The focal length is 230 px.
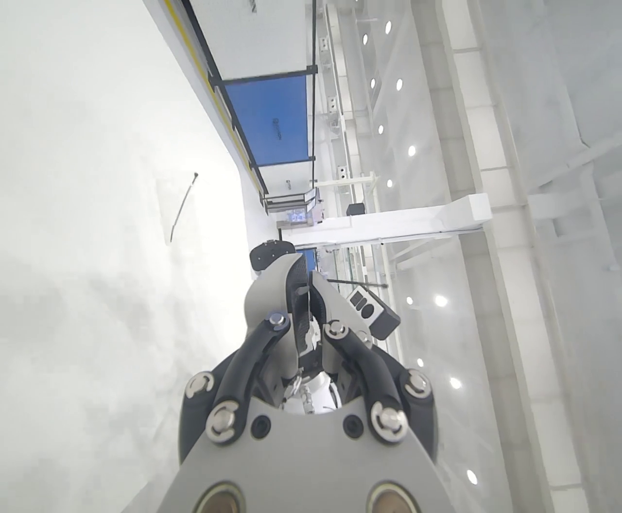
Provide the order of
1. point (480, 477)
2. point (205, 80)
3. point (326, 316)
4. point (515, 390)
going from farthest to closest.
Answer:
point (480, 477), point (515, 390), point (205, 80), point (326, 316)

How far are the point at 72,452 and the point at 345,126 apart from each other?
6.212 m

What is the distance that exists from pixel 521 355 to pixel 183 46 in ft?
13.944

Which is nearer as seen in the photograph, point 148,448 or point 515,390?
point 148,448

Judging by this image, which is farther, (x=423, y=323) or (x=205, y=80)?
(x=423, y=323)

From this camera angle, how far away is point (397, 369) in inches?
3.15

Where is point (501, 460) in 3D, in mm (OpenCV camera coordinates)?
(2598, 2500, 2780)

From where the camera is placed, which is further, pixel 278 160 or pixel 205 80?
pixel 278 160

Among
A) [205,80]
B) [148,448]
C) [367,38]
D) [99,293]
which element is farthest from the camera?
[367,38]

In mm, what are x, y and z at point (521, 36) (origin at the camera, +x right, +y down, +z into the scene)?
(2271, -2508, 2135)

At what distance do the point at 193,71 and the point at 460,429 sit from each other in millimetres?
5576

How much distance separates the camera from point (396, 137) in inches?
163.25

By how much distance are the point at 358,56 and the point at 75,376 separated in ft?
22.593

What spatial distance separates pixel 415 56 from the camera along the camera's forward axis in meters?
3.490

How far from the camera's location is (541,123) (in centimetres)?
216.1

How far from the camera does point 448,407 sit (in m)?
3.665

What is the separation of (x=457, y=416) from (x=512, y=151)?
12.641ft

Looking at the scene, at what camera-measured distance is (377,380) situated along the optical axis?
7.1 centimetres

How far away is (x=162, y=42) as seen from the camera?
319 mm

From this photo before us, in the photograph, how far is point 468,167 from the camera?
10.139 feet

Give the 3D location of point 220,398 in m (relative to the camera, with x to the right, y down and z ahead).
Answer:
(-0.027, 0.039, 0.068)

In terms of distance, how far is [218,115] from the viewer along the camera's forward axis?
7.249ft

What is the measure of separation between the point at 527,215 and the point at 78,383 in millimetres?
3656
